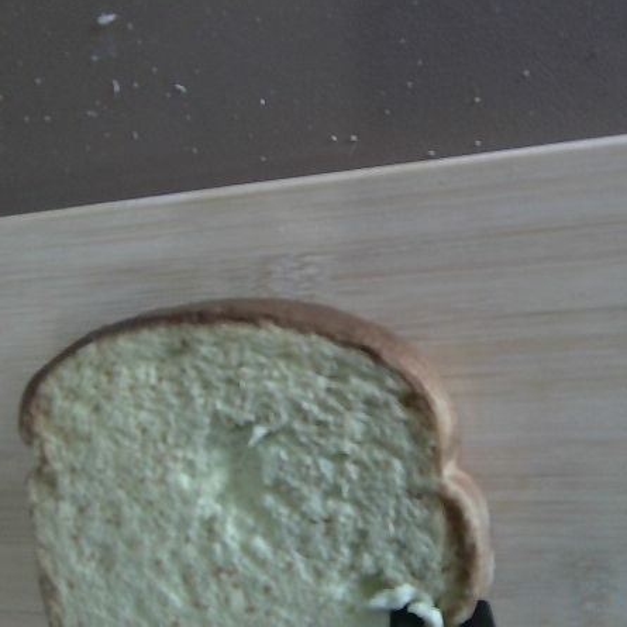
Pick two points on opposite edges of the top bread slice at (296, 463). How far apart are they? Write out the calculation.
True size ≈ 10.1 cm
Edge pixels: (38, 463), (455, 463)
Size in the image = 455 − 38 = 417 px
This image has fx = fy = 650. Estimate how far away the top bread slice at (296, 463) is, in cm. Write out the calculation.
Distance from the camera = focal length × true size ÷ size in the image = 650 × 10.1 ÷ 417 = 15.7 cm
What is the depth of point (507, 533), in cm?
15.7
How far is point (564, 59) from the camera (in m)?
0.150
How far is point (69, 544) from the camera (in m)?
0.161
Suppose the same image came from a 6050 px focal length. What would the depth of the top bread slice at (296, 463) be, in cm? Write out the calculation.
Distance from the camera = focal length × true size ÷ size in the image = 6050 × 10.1 ÷ 417 = 146.5 cm
